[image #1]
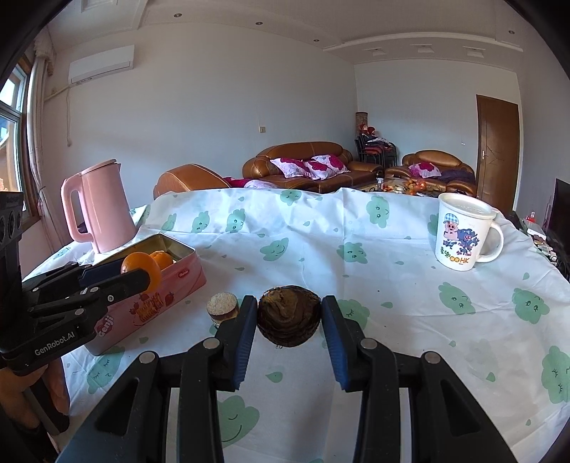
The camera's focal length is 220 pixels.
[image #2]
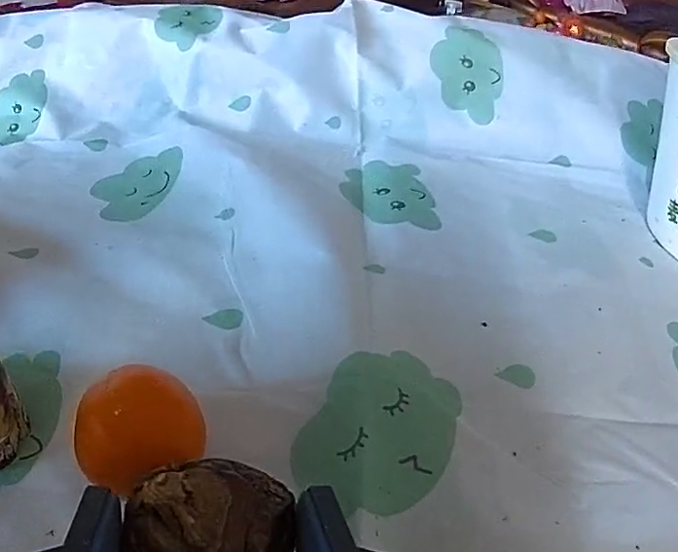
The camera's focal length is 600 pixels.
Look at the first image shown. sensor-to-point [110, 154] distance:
159.5 cm
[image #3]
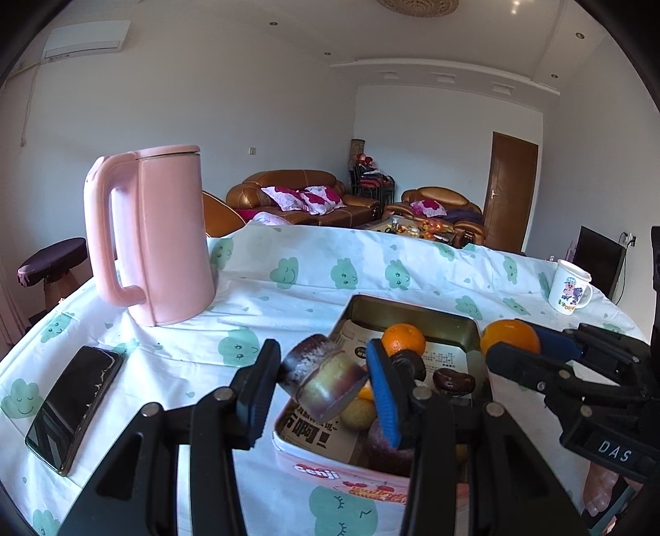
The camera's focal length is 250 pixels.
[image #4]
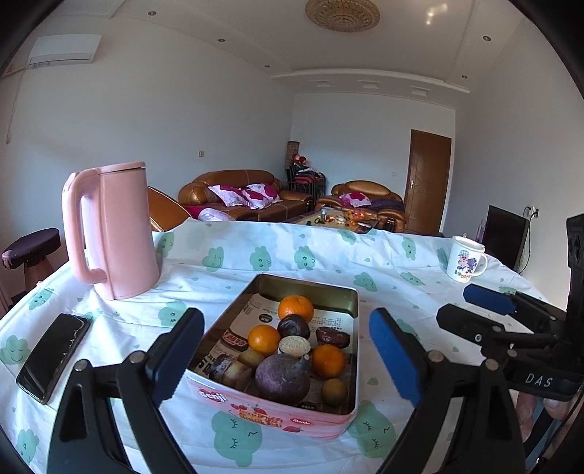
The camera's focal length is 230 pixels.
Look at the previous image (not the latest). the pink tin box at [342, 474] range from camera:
11.1 cm
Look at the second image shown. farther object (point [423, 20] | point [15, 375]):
Point [423, 20]
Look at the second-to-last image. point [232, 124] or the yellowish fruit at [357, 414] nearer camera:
The yellowish fruit at [357, 414]
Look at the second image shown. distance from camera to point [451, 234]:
25.7 cm
